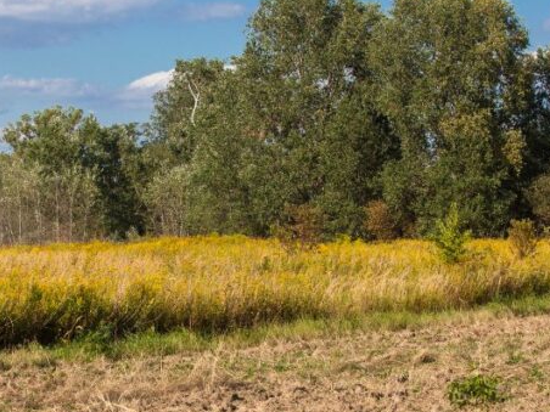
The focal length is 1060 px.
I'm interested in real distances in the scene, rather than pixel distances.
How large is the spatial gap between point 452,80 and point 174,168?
60.4 ft

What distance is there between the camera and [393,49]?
123ft

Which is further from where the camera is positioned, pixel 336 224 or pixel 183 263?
pixel 336 224

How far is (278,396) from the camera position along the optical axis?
9.10 m

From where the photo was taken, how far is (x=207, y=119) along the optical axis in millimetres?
46483

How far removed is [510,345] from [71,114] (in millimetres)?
48846

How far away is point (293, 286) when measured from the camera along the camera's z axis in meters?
14.8

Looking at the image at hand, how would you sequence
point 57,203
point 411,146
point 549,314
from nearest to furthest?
point 549,314
point 411,146
point 57,203

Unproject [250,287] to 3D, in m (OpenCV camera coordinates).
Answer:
(-0.33, 1.09, 14.21)

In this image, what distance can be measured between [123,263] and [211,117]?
29.6 m

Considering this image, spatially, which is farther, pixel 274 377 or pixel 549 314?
pixel 549 314

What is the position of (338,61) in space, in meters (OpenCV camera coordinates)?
(2.31, -5.31, 39.71)

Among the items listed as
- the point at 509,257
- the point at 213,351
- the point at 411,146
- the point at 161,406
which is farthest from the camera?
the point at 411,146

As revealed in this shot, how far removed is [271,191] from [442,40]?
26.8ft

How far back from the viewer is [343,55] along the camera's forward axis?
3938 centimetres

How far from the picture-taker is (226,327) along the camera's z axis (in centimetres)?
1362

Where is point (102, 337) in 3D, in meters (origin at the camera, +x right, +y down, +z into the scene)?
(-1.94, 1.48, 11.87)

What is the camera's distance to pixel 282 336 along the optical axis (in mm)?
12978

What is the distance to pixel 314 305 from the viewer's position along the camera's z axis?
14.6 meters

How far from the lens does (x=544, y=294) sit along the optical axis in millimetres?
18013

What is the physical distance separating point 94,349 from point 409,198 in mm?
27103

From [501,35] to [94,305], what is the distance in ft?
86.3
